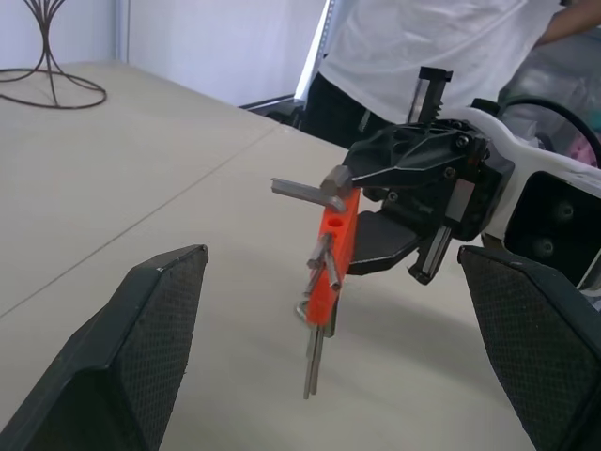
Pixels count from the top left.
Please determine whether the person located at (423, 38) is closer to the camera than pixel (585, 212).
No
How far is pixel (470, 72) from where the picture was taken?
Approximately 803 millimeters
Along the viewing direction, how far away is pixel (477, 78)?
Approximately 808 millimeters
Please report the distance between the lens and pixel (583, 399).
Approximately 61 millimeters
